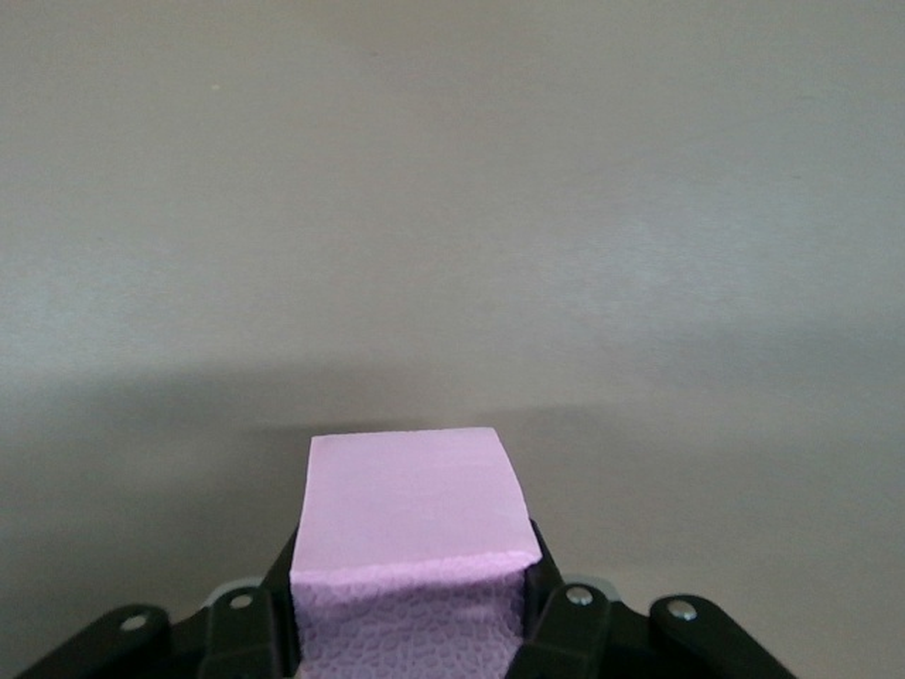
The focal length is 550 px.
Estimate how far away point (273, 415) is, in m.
0.265
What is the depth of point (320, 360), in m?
0.264
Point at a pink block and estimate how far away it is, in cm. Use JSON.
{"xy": [416, 545], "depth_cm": 12.1}
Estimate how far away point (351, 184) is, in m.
0.262
